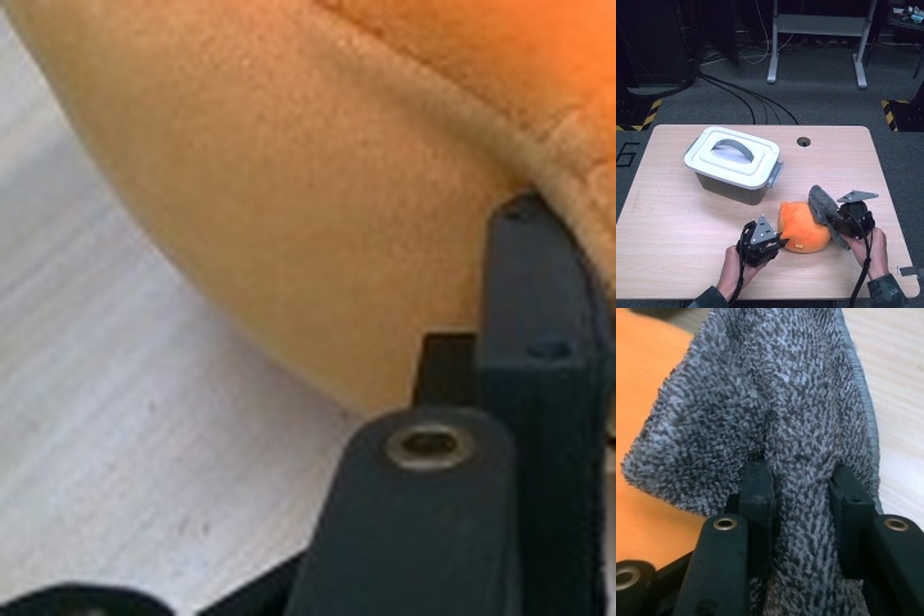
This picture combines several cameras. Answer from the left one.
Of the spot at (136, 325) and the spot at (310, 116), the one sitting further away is the spot at (136, 325).
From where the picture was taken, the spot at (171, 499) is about 16.9 cm away.
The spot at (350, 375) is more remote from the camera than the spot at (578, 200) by 3.5 cm.
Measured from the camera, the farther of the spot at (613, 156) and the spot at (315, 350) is the spot at (315, 350).
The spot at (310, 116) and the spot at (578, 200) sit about 2.6 cm from each other.
